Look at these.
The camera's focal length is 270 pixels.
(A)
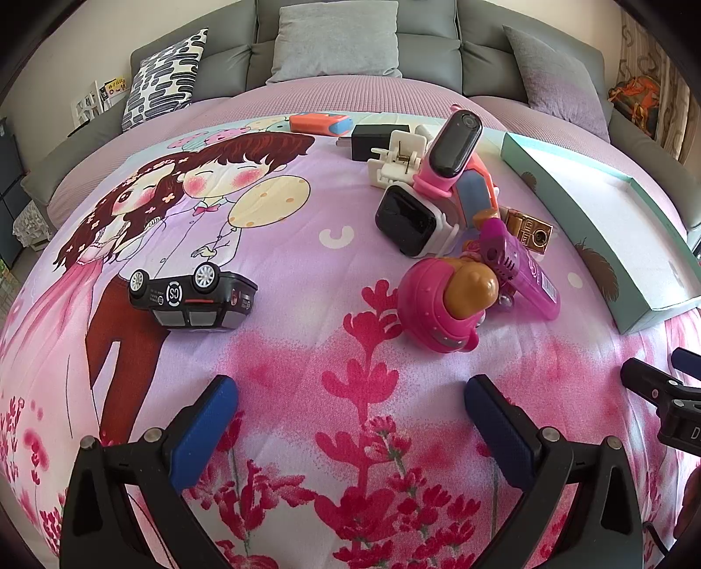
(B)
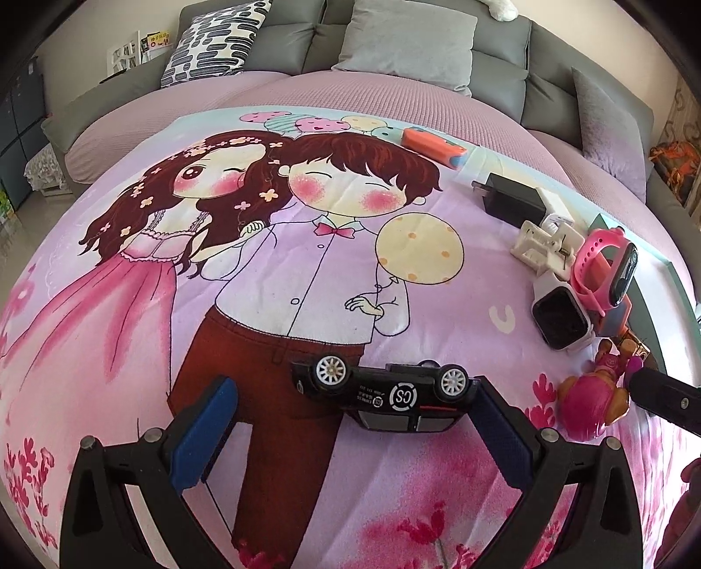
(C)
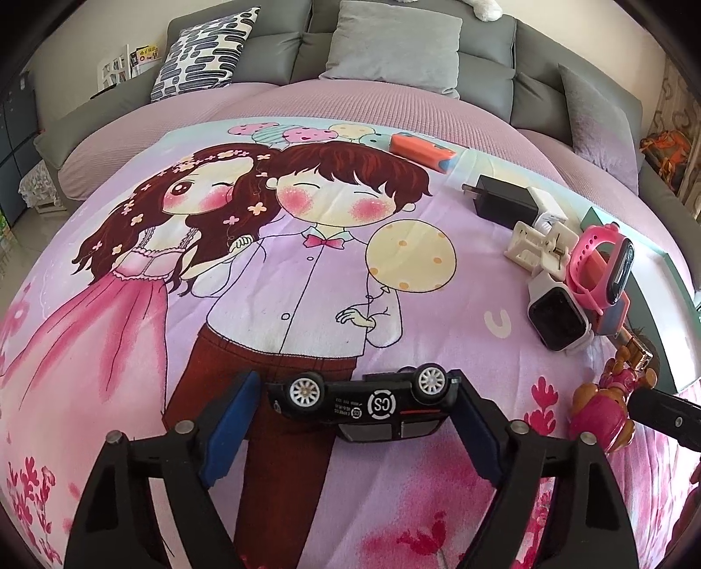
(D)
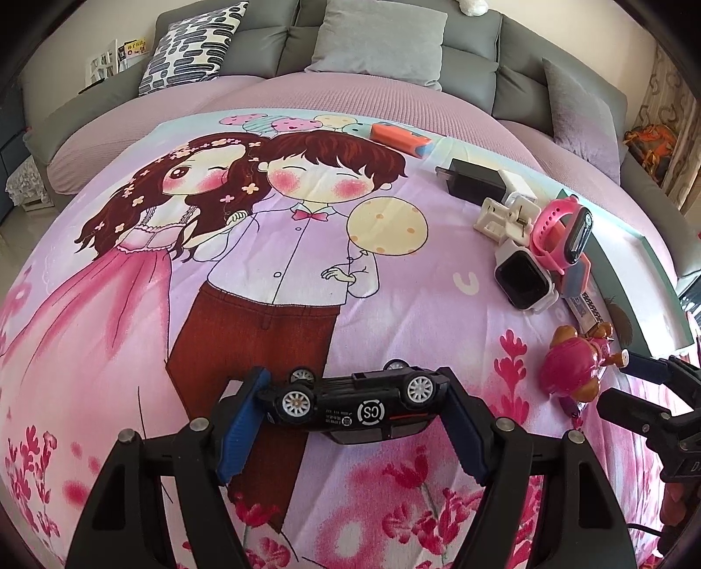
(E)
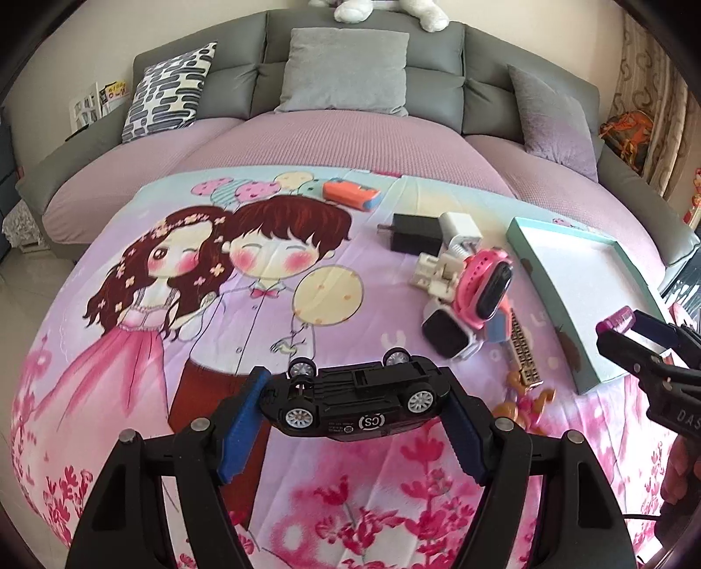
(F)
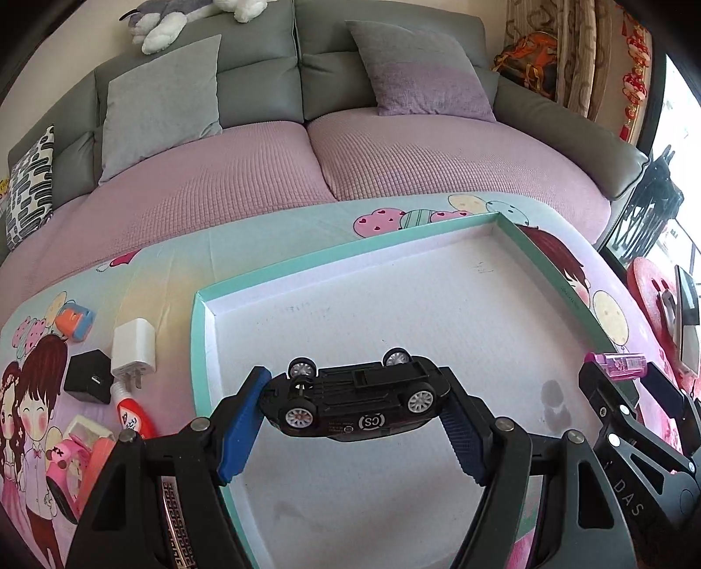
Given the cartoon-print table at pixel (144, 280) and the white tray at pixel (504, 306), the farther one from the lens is the cartoon-print table.
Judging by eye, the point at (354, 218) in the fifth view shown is 30 cm from the camera.
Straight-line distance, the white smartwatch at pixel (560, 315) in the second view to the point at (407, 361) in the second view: 10 cm.
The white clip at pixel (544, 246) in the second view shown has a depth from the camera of 15 cm.
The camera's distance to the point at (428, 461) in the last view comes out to 14 cm.
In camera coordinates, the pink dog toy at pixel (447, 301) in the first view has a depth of 9 cm.
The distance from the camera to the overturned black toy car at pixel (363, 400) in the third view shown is 9 cm.
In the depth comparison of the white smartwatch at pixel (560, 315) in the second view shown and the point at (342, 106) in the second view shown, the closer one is the white smartwatch at pixel (560, 315) in the second view shown.
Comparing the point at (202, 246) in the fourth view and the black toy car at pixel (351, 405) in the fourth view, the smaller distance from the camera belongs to the black toy car at pixel (351, 405) in the fourth view.
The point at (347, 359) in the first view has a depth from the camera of 11 cm.
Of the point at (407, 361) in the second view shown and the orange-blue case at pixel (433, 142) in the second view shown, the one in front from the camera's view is the point at (407, 361) in the second view shown.
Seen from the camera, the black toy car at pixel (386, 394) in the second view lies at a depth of 9 cm.
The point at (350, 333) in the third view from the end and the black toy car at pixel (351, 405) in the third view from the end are 5 cm apart.
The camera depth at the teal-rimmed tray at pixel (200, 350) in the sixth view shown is 16 cm.
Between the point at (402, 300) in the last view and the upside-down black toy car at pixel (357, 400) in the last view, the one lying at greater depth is the point at (402, 300) in the last view.
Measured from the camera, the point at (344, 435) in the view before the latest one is 9 cm away.
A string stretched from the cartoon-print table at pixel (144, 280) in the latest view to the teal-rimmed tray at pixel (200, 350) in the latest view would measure 15 cm.
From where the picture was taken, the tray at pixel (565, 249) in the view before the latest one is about 30 cm away.
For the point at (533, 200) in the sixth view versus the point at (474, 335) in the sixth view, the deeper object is the point at (533, 200) in the sixth view.
